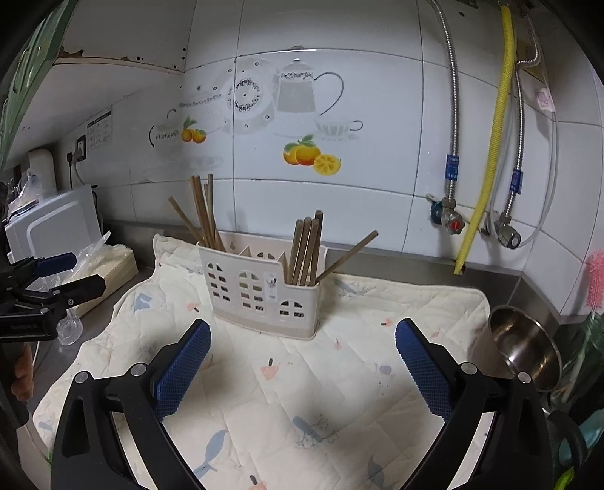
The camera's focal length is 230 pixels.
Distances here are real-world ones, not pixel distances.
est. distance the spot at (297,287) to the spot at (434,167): 300 millimetres
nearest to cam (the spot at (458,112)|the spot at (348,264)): the spot at (458,112)
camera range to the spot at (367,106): 308 millimetres
